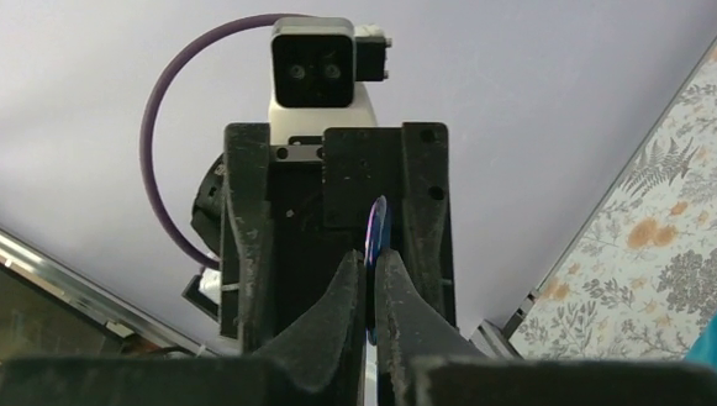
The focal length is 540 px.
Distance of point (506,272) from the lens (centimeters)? Somewhere near 89.9 cm.
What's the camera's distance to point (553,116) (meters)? About 0.858 m.
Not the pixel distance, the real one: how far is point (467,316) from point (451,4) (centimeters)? Just about 51.4 cm.
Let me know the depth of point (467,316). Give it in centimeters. 91.1 cm.
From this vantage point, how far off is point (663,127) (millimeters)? Depth: 749 mm.
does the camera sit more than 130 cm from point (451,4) nope
